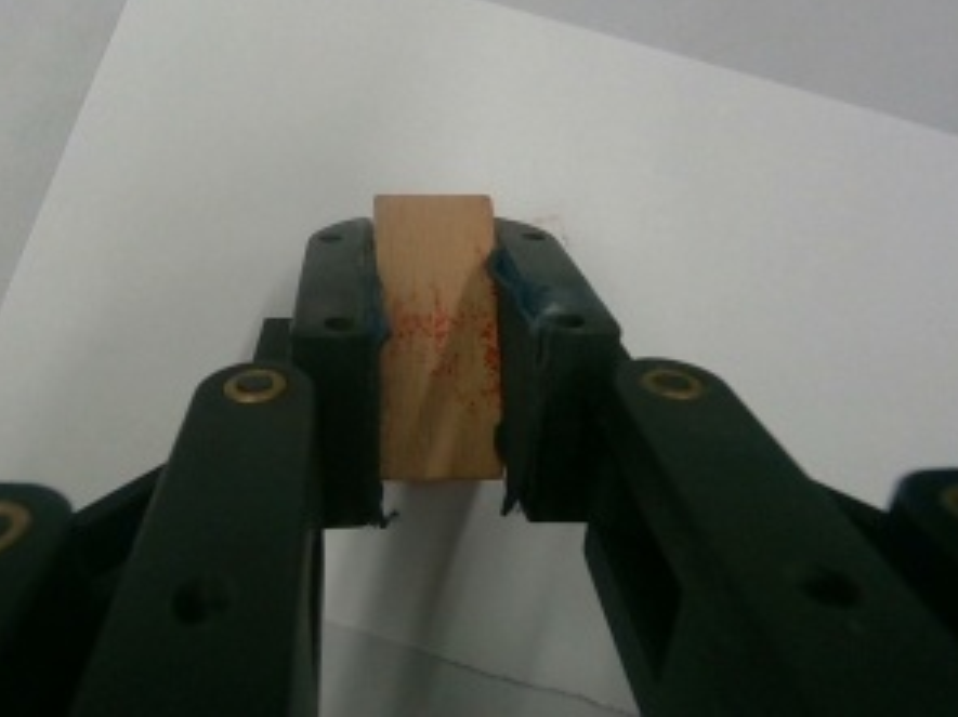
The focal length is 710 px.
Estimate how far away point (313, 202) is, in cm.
11.3
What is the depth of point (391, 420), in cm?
9.3
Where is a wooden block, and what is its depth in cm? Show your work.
Location: (440, 329)
Opposite edges: (435, 194), (443, 480)
Apparent size = sqrt((443 - 435)^2 + (480 - 194)^2) = 286 px
Physical size ≈ 3.9 cm
Depth = focal length * physical size / apparent size = 710 * 3.9 / 286 = 9.7 cm
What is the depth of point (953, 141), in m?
0.118
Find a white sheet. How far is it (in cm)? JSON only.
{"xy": [709, 264], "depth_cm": 11.3}
